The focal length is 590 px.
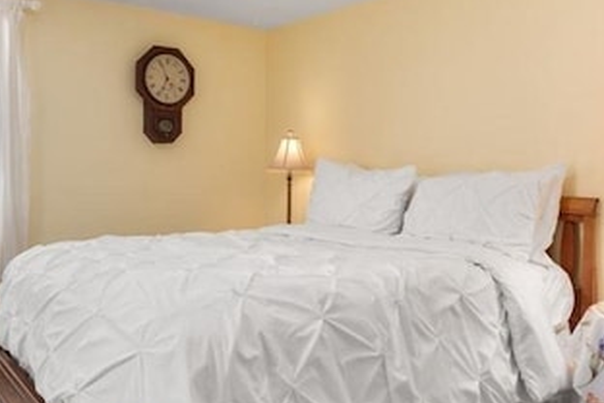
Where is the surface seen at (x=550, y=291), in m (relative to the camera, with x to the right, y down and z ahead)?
(1.02, 0.37, 2.51)

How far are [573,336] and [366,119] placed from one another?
1.94 m

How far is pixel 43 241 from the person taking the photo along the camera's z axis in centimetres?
361

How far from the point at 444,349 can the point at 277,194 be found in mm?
2747

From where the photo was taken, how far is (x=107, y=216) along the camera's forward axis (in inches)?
152

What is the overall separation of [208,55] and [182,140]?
0.67m

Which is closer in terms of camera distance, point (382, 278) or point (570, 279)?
point (382, 278)

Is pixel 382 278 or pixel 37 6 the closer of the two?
pixel 382 278

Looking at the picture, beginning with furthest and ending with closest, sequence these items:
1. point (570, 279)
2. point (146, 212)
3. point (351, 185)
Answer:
point (146, 212) → point (351, 185) → point (570, 279)

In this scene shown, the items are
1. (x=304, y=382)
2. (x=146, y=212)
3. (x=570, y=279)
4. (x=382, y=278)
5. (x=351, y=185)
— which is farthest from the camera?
(x=146, y=212)

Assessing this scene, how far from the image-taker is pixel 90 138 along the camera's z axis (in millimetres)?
3760

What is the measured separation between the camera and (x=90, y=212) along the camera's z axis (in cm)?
380

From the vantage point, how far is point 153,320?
1.52m

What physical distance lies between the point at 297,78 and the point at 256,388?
324 centimetres

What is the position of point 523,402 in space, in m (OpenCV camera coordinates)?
(0.79, 0.72, 2.19)

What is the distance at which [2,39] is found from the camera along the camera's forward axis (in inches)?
130

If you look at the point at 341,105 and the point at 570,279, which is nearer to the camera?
the point at 570,279

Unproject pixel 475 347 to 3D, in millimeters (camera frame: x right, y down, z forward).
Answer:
(587, 500, 2070)

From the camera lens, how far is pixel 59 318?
1.85m

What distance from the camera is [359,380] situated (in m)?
1.68

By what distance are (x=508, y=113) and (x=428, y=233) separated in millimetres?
763

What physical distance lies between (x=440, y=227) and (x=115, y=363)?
1.79 metres

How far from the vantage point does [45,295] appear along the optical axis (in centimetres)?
200
